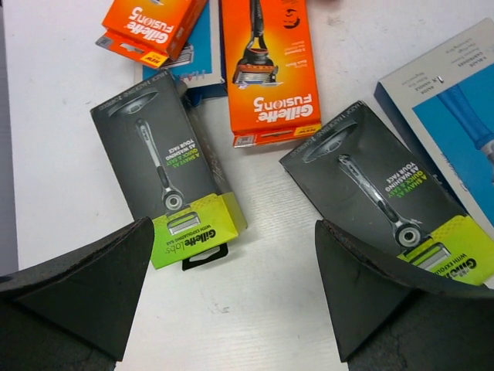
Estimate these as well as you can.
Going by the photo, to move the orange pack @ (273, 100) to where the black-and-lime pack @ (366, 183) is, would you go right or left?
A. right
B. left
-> A. right
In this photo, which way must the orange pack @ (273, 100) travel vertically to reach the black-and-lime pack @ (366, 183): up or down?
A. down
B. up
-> A. down
